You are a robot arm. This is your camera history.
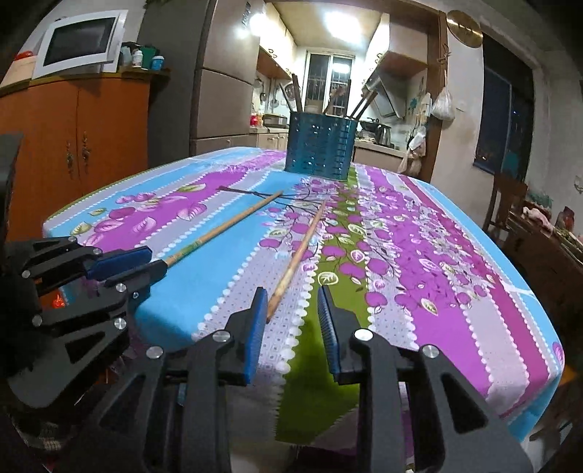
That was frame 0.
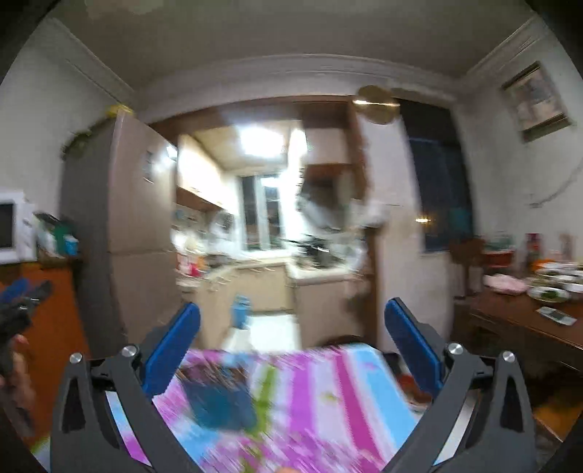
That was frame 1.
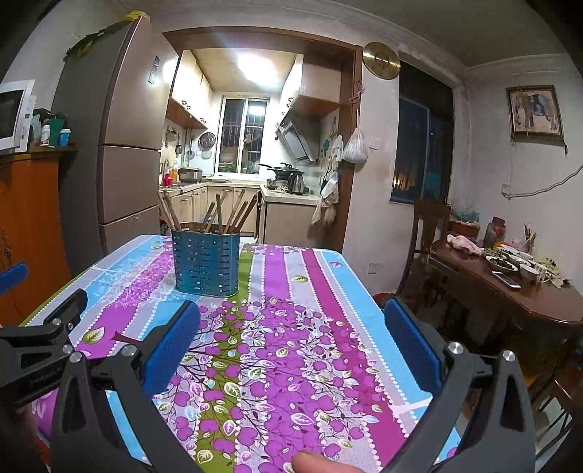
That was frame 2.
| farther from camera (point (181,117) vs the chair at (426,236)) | Point (181,117) |
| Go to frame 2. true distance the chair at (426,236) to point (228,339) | 1.926 m |
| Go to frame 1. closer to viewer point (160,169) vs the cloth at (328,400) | The cloth at (328,400) |
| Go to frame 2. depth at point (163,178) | 2.112 m |
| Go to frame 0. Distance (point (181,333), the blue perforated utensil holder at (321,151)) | 0.437 m |
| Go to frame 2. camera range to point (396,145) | 1.522 m |
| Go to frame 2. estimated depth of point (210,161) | 3.286 m |
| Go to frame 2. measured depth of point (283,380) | 0.272 m |
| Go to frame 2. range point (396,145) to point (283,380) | 1.776 m |
